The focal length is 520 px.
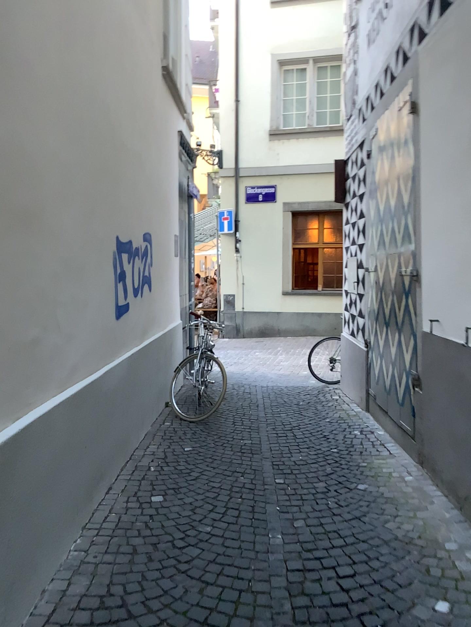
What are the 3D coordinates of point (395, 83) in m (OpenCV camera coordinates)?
(1.25, -1.74, 4.06)

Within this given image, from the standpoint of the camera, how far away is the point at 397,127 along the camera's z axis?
4055 millimetres

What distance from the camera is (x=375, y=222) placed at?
16.3 feet

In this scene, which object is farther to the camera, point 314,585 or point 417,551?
point 417,551

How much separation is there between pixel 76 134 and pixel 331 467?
276cm

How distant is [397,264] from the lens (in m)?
4.19

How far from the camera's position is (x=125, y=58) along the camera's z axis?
3883 millimetres

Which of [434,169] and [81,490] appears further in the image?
[434,169]

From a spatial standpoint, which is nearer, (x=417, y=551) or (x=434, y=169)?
(x=417, y=551)

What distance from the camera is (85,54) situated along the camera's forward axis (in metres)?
2.91

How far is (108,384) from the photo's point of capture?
3289 millimetres

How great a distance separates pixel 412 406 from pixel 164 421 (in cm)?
227

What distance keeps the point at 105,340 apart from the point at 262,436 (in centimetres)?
182

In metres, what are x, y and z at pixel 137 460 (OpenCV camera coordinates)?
(-0.70, 1.12, 3.77)

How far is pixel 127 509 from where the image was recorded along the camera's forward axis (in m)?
2.96

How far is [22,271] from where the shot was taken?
6.84 ft

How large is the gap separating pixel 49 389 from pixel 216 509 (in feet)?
4.26

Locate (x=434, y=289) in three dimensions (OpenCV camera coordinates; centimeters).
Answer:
(129, -11, 337)

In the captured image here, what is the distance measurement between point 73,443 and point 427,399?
2301 mm

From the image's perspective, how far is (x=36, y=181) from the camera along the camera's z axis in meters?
2.22

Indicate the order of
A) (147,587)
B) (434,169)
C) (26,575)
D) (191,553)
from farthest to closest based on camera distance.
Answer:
1. (434,169)
2. (191,553)
3. (147,587)
4. (26,575)

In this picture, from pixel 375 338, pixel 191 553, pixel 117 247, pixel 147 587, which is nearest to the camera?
pixel 147 587

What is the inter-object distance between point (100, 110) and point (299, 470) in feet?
9.05
